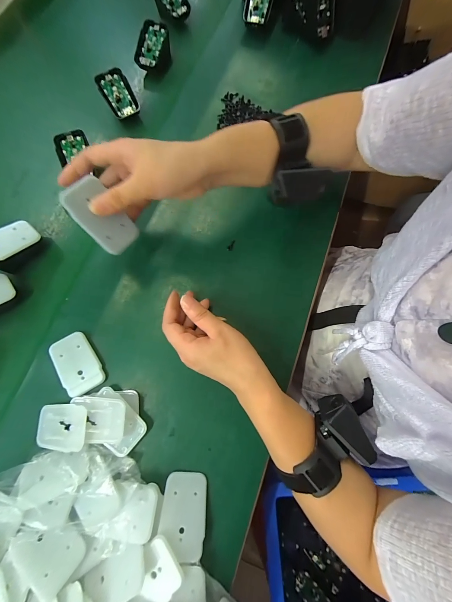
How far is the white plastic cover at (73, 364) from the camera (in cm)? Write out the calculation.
Edge pixels: (62, 338), (90, 390)
Actual size ≈ 6.9 cm
Apparent size = √((90 − 62)² + (390 − 338)²) = 59 px
Focal length ≈ 240 px
Distance = focal length × actual size / apparent size = 240 × 6.9 / 59 = 28.1 cm
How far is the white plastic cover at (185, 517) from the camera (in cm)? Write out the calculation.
Edge pixels: (183, 472), (180, 564)
Actual size ≈ 9.3 cm
Apparent size = √((183 − 180)² + (564 − 472)²) = 92 px
Distance = focal length × actual size / apparent size = 240 × 9.3 / 92 = 24.3 cm
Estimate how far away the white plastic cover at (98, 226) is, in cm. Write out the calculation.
Edge pixels: (72, 184), (126, 249)
Actual size ≈ 8.5 cm
Apparent size = √((126 − 72)² + (249 − 184)²) = 85 px
Distance = focal length × actual size / apparent size = 240 × 8.5 / 85 = 24.0 cm
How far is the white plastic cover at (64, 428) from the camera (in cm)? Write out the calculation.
Edge pixels: (37, 428), (86, 428)
Actual size ≈ 5.2 cm
Apparent size = 86 − 37 = 49 px
Distance = focal length × actual size / apparent size = 240 × 5.2 / 49 = 25.5 cm
